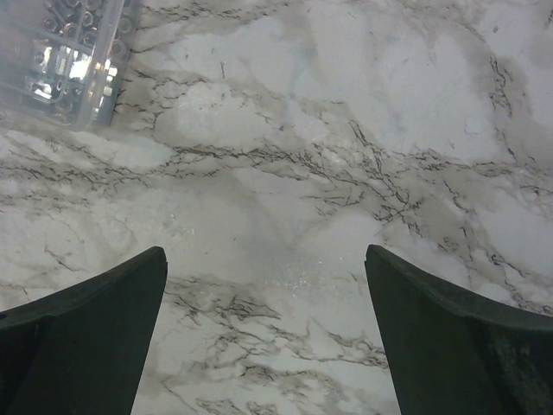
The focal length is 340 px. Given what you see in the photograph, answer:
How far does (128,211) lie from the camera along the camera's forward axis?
0.250 m

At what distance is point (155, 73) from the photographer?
0.234 metres

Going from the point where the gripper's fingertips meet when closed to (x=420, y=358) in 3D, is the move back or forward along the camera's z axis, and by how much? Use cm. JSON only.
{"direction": "back", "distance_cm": 5.7}

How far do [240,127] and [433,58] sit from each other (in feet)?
0.461

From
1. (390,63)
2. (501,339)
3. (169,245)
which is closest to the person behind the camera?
(501,339)

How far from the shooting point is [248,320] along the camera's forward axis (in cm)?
26.3

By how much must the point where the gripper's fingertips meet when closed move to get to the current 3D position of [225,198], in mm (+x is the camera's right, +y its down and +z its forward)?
(-32, -28, 99)

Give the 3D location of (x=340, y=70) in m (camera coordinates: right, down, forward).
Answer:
(0.042, -0.095, 0.232)

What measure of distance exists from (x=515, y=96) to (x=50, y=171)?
336mm

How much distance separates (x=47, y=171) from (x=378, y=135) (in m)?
0.242

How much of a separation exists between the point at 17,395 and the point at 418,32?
268mm

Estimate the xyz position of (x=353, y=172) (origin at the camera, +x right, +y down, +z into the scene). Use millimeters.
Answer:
(54, -26, 243)

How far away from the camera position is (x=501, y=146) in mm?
239

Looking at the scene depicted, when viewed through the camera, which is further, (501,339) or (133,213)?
(133,213)

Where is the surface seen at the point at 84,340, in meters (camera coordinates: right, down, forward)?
(-0.050, 0.034, 0.086)

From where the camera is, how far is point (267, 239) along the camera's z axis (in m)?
0.252

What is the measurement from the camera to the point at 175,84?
235 millimetres

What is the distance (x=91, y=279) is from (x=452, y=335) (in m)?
0.102

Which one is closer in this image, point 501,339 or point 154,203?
point 501,339

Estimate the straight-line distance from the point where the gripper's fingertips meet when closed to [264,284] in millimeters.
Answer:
115

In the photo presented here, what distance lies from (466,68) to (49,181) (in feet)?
1.010

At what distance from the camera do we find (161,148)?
0.243 meters

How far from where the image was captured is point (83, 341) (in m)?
0.086

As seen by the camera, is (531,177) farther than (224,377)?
No

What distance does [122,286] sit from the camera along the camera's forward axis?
0.106 m

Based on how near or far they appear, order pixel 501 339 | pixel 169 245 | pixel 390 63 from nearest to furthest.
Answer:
pixel 501 339 → pixel 390 63 → pixel 169 245

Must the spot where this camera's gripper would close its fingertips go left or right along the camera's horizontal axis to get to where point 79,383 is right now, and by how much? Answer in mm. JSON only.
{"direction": "left", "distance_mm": 44}
